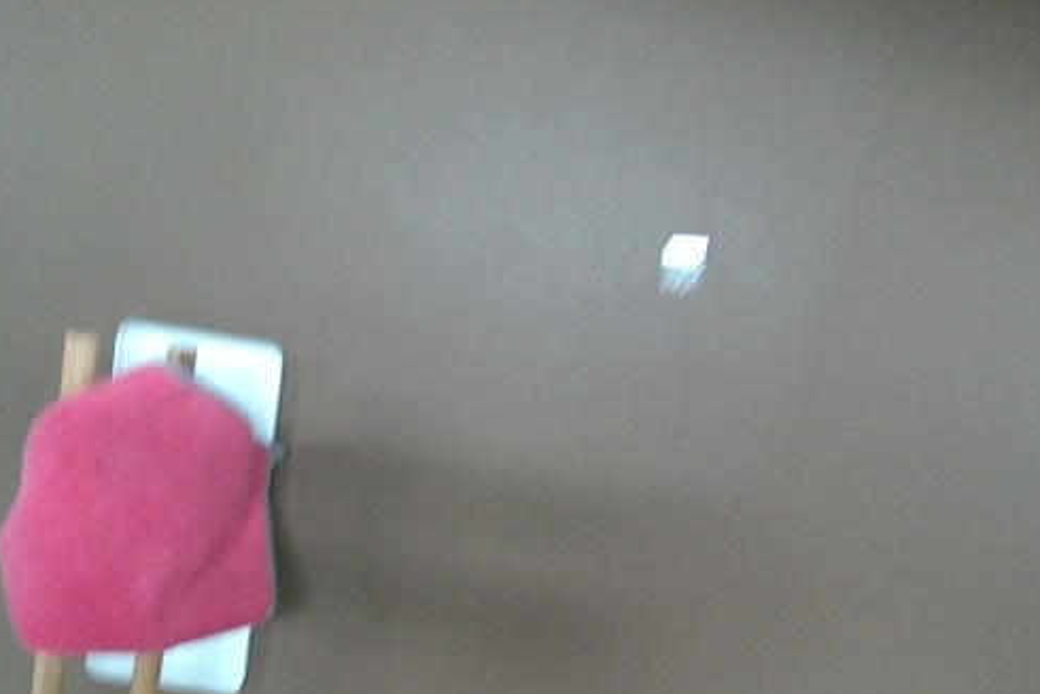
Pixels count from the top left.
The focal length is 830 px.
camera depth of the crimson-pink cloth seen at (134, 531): 419 millimeters.
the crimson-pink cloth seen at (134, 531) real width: 142 millimeters.
